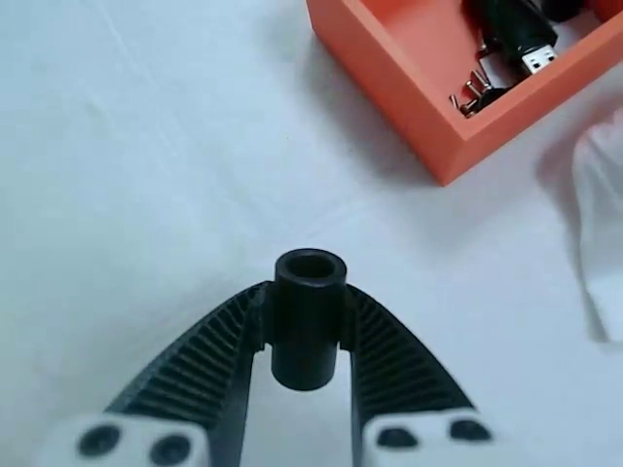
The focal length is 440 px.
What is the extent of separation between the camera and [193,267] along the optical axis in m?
0.20

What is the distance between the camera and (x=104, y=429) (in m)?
0.07

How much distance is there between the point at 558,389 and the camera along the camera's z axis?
6.59 inches

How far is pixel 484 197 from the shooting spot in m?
0.19

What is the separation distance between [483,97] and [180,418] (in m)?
0.17

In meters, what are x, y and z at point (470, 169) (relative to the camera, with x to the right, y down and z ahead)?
(0.065, -0.028, 0.190)

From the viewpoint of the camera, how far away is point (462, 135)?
144mm

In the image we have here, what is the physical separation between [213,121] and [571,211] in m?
0.17

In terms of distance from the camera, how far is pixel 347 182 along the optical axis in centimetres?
19.7

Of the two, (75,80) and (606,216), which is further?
(75,80)

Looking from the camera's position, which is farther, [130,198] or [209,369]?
[130,198]

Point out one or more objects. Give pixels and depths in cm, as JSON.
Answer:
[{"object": "sleeve", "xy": [309, 335], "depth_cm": 12.3}]

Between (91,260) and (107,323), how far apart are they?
3.1cm

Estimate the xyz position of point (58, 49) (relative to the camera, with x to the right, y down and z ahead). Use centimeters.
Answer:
(-14.1, -9.9, 23.6)

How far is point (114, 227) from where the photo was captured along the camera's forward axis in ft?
0.69

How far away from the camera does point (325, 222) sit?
195 mm

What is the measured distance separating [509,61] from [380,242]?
0.10 metres

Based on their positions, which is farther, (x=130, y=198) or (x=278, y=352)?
(x=130, y=198)
